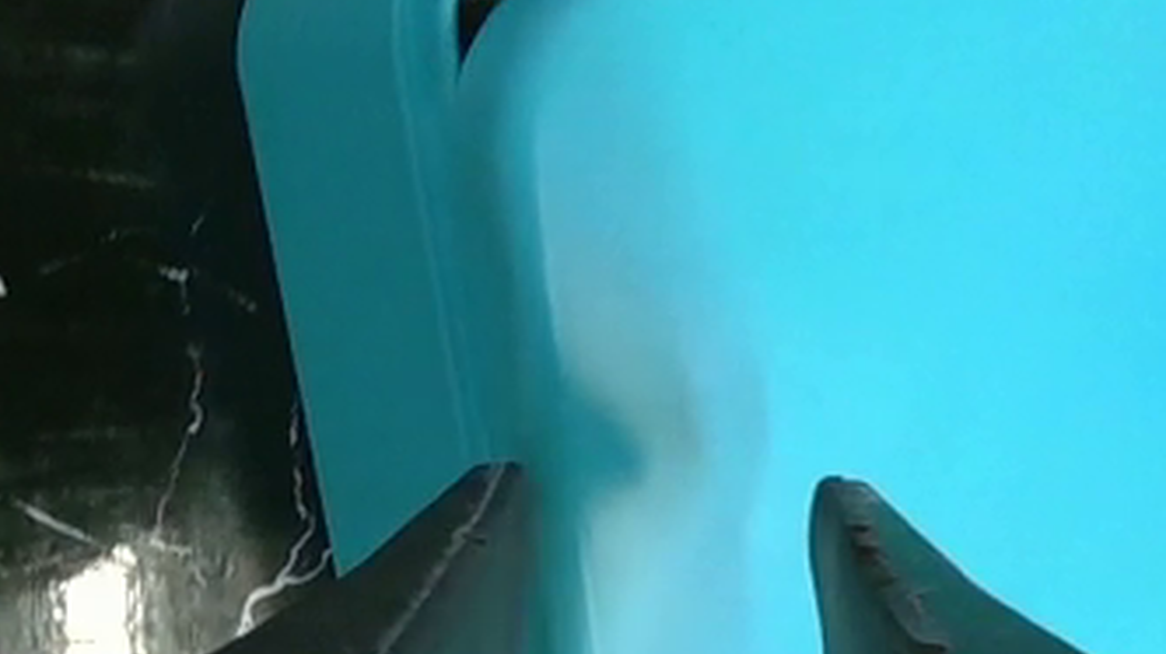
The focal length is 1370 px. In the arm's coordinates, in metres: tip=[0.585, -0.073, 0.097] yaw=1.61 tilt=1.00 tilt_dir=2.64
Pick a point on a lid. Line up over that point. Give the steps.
Lid: at (929, 354)
Spot straight below the gripper: (608, 488)
Gap right in the image ≈ 0.053 m
Gap up in the image ≈ 0.014 m
Image right, in the arm's axes = (cos(yaw), sin(yaw)) = (cos(1.61), sin(1.61)) = (-0.039, 0.999)
Image up, in the arm's axes = (-sin(yaw), cos(yaw)) = (-0.999, -0.039)
Move = gap right · image right + gap up · image up = 0.053 · (-0.039, 0.999) + 0.014 · (-0.999, -0.039) = (-0.016, 0.052) m
Target = tip + move = (0.585, -0.073) + (-0.016, 0.052) = (0.569, -0.021) m
Length of the move = √((-0.016)² + 0.052²) = 0.054 m
Lined up before moving (within 0.02 m)? 0.054 ≥ 0.02, so no
